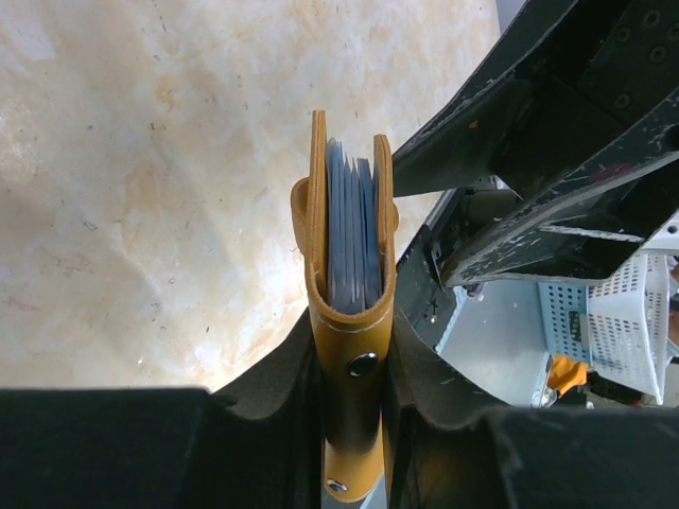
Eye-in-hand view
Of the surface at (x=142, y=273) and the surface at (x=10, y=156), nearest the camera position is the surface at (x=10, y=156).
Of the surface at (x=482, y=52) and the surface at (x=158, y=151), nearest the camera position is the surface at (x=158, y=151).
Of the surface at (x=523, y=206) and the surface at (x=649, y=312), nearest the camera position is the surface at (x=523, y=206).
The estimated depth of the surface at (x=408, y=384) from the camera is 3 in.
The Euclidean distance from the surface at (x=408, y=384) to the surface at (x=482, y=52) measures 22 in.
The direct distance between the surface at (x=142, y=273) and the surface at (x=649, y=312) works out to 41 in.
